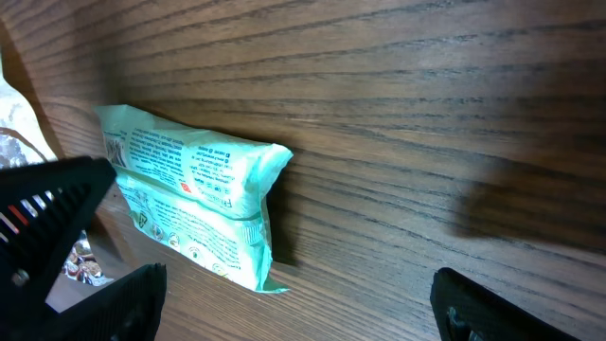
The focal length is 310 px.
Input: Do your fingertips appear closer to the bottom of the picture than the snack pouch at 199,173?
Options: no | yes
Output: yes
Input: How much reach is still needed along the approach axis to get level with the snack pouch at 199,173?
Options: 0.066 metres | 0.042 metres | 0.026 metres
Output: 0.042 metres
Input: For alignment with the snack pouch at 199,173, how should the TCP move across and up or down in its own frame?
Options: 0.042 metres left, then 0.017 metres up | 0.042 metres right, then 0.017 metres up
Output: 0.042 metres left, then 0.017 metres up
